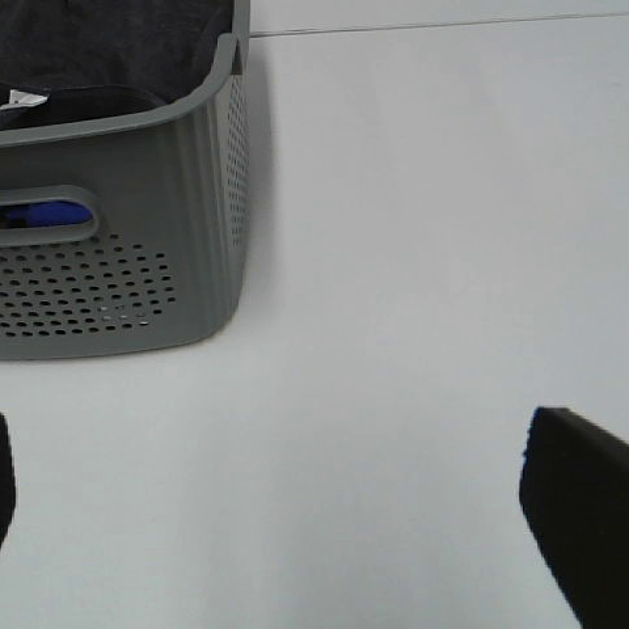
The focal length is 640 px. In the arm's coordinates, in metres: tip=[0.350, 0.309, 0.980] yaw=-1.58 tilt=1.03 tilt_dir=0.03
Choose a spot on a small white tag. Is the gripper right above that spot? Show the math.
Small white tag: at (25, 100)
Where the gripper would land: below the image
Error right in the image ≈ -0.166 m
Error up in the image ≈ 0.313 m
Image right, in the arm's axes = (cos(yaw), sin(yaw)) = (cos(-1.58), sin(-1.58)) = (-0.009, -1.000)
Image up, in the arm's axes = (-sin(yaw), cos(yaw)) = (1.000, -0.009)
Move = error right · image right + error up · image up = -0.166 · (-0.009, -1.000) + 0.313 · (1.000, -0.009) = (0.314, 0.163) m
New position = tip + move = (0.350, 0.309) + (0.314, 0.163) = (0.664, 0.472) m
Distance to move = √(0.314² + 0.163²) = 0.354 m
Lined up (within 0.02 m)? 0.354 ≥ 0.02, so no
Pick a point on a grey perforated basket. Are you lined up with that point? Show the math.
Grey perforated basket: at (126, 274)
Where the gripper would land: below the image
Error right in the image ≈ -0.087 m
Error up in the image ≈ 0.182 m
Image right, in the arm's axes = (cos(yaw), sin(yaw)) = (cos(-1.58), sin(-1.58)) = (-0.009, -1.000)
Image up, in the arm's axes = (-sin(yaw), cos(yaw)) = (1.000, -0.009)
Move = error right · image right + error up · image up = -0.087 · (-0.009, -1.000) + 0.182 · (1.000, -0.009) = (0.183, 0.085) m
New position = tip + move = (0.350, 0.309) + (0.183, 0.085) = (0.533, 0.394) m
Distance to move = √(0.183² + 0.085²) = 0.202 m
Lined up (within 0.02 m)? 0.202 ≥ 0.02, so no
